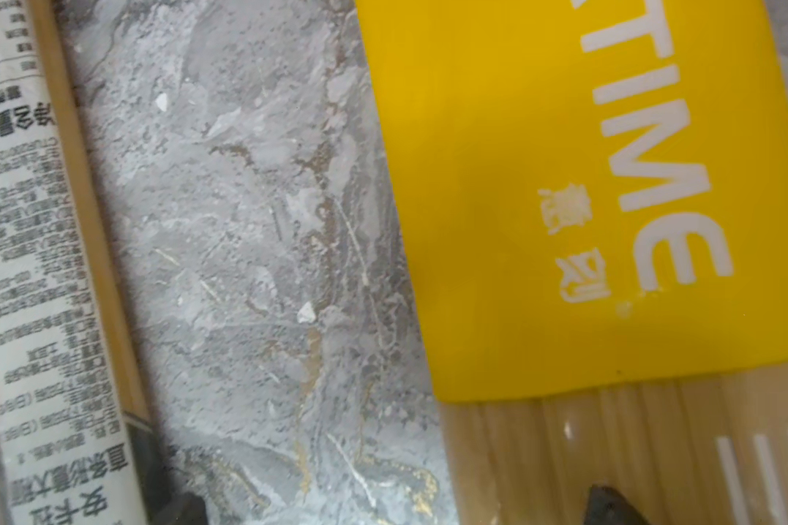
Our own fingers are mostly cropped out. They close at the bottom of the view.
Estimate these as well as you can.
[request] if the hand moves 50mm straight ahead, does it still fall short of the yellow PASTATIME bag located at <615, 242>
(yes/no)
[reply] no
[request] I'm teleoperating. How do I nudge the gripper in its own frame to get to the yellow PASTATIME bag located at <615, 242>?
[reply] right: 44mm, up: 45mm, forward: 22mm
